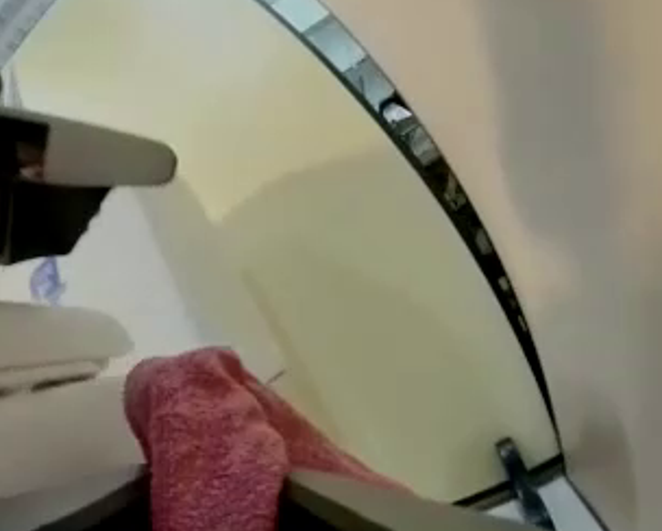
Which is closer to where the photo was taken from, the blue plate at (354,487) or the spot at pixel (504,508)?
No blue plate visible.
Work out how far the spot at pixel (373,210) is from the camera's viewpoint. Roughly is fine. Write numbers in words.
Forty-two centimetres.
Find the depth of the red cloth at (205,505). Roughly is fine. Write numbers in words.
Seven centimetres.
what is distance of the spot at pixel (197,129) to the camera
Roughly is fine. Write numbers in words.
Forty-seven centimetres.
